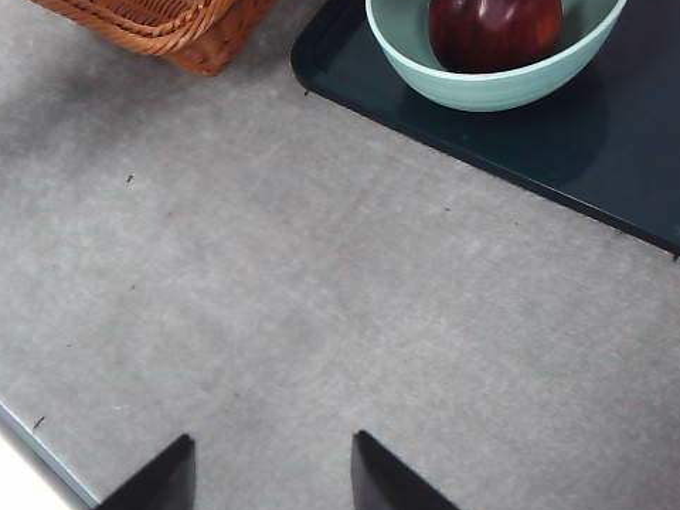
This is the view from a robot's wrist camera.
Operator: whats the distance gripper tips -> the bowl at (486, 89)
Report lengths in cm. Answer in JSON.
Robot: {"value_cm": 22.3}
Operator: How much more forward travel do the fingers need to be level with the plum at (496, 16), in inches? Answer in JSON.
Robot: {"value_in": 8.6}
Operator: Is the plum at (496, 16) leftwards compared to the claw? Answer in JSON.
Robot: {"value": false}
